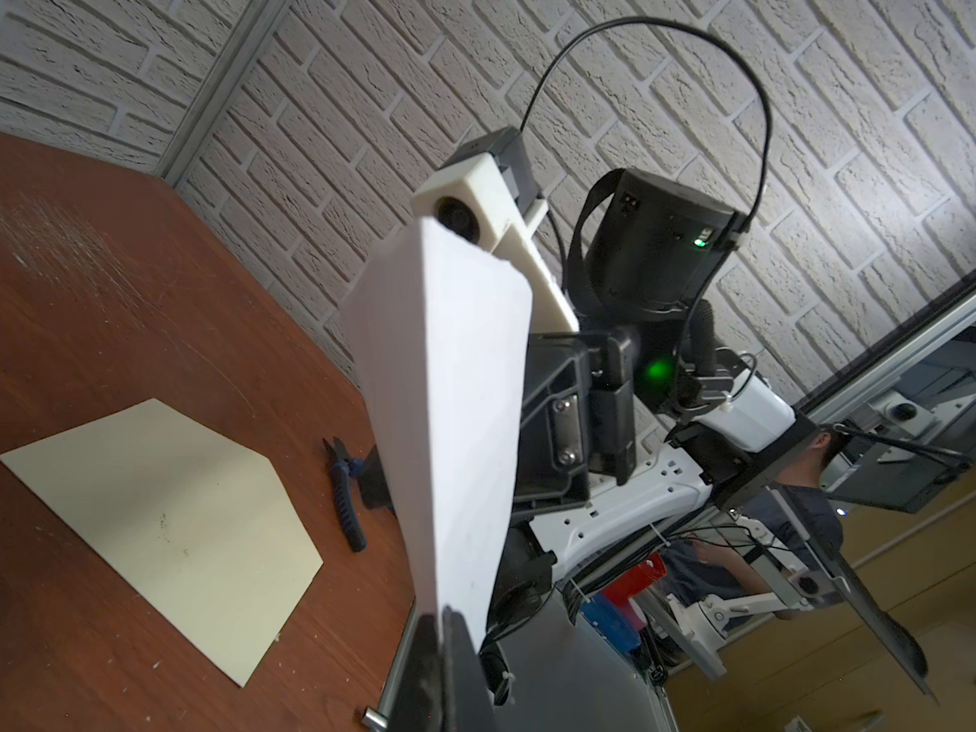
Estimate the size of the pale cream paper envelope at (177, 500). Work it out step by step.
True size: about 22.0 cm
Edges: (94, 422), (292, 610)
Size in pixels = sqrt((292 - 94)^2 + (610 - 422)^2) = 273 px
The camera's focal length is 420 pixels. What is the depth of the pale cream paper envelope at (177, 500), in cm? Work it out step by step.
Depth = focal length * true size / size in pixels = 420 * 22.0 / 273 = 33.8 cm
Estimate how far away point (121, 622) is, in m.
0.272
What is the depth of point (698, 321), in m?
0.273
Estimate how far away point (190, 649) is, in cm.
29.0
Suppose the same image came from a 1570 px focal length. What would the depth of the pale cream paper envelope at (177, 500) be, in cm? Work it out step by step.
Depth = focal length * true size / size in pixels = 1570 * 22.0 / 273 = 126.5 cm
